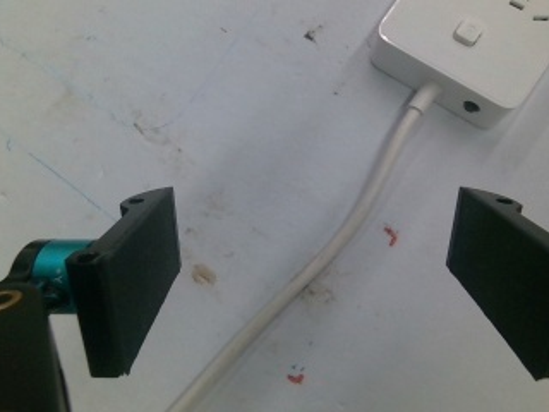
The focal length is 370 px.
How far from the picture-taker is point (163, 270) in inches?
4.02

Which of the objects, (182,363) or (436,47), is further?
(182,363)

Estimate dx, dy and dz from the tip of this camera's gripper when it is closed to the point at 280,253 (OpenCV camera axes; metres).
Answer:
(-0.008, 0.020, 0.107)

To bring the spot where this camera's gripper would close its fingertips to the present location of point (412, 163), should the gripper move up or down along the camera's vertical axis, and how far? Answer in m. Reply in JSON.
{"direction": "up", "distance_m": 0.032}

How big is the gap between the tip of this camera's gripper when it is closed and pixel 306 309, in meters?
0.113

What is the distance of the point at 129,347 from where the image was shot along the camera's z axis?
0.260 ft

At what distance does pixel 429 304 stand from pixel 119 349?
0.177m

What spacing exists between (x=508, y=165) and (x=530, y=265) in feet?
0.522

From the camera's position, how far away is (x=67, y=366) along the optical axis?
0.747 feet

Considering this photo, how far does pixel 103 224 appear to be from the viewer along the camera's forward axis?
0.783 feet

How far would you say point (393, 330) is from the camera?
0.673ft

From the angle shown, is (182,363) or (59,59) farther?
(59,59)

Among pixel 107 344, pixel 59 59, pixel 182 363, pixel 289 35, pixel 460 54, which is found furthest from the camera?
pixel 59 59

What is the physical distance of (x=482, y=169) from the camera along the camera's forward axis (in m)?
0.212

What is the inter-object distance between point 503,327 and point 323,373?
13.9 cm

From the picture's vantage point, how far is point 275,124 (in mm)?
233

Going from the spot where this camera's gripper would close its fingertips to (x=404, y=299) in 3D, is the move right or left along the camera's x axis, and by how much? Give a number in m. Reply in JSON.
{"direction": "right", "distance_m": 0.061}

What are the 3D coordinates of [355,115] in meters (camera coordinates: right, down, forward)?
(0.050, -0.055, 0.227)

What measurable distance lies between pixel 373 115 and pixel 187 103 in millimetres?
118

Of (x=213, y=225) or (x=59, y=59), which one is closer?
(x=213, y=225)

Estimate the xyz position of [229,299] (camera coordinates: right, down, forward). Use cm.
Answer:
(-2.7, 5.5, 22.0)

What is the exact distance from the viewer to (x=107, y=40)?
0.850 feet

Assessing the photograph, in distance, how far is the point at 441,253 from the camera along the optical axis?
0.683 feet

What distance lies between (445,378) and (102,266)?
196mm

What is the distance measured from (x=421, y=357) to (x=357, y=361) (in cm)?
3.4

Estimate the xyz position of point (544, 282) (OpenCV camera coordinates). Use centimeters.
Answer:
(5.5, 1.5, 7.4)

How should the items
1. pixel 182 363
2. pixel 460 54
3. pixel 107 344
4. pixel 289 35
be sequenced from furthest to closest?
pixel 289 35 → pixel 182 363 → pixel 460 54 → pixel 107 344
